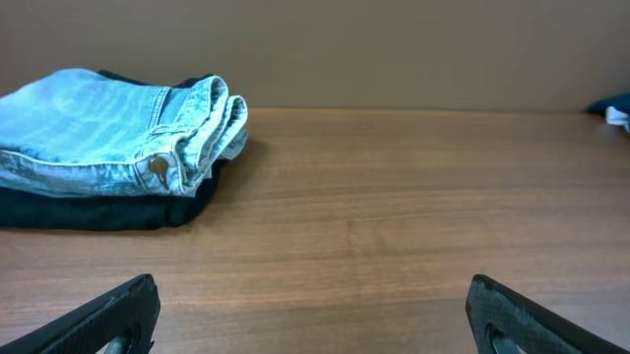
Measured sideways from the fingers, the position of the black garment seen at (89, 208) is 225 mm to the left.
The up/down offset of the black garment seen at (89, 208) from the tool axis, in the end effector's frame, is 94 mm down.
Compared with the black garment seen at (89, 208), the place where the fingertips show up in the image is lower.
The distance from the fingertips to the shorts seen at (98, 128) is 403 mm.
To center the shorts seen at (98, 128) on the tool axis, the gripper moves 264 mm to the left and 43 mm down.
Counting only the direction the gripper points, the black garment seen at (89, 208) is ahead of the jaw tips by 198 mm.
